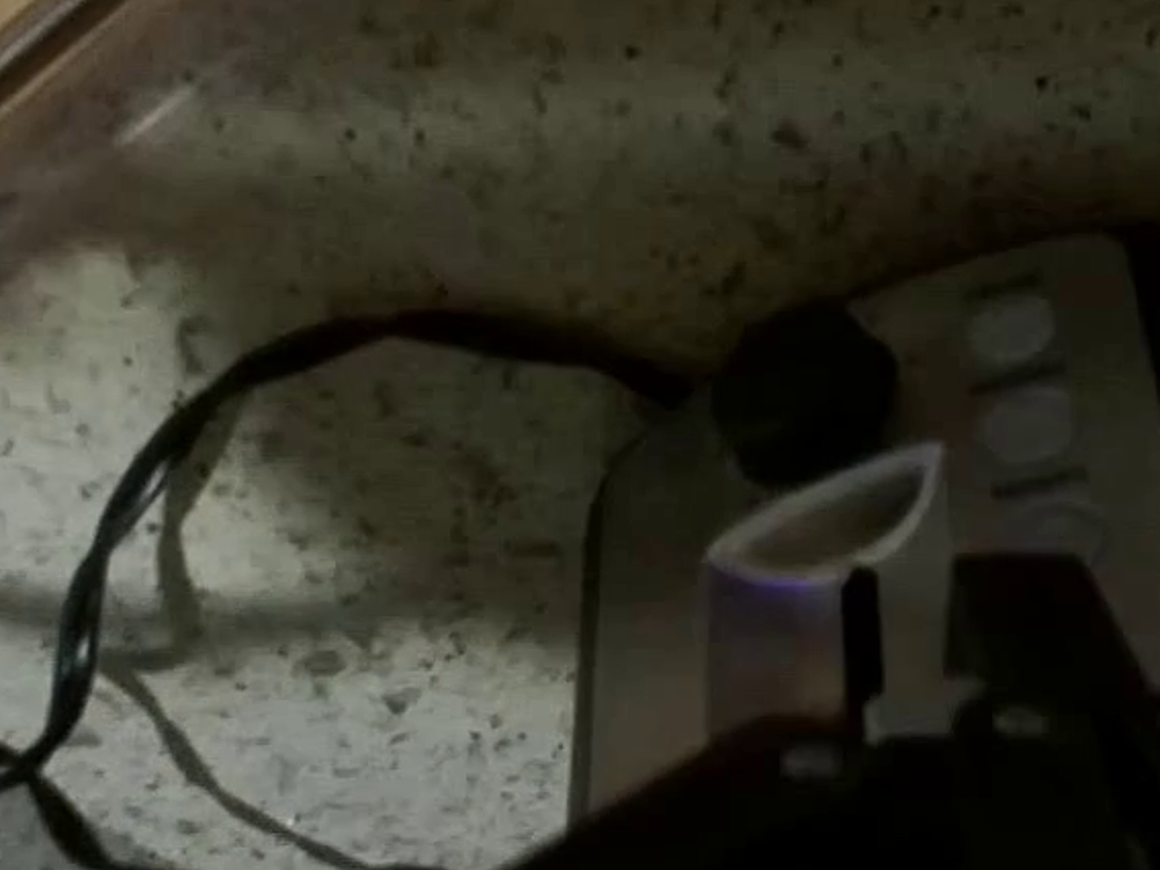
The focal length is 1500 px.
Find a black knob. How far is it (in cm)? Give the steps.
Location: (807, 371)
Endpoints: (723, 434), (889, 351)
Size in the image = √((889 − 723)² + (434 − 351)²) = 186 px
Actual size ≈ 2.8 cm
Depth = focal length × actual size ÷ size in the image = 1500 × 2.8 ÷ 186 = 22.6 cm
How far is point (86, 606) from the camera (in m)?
0.275
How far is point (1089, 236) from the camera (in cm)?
23.5
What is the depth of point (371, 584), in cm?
32.5
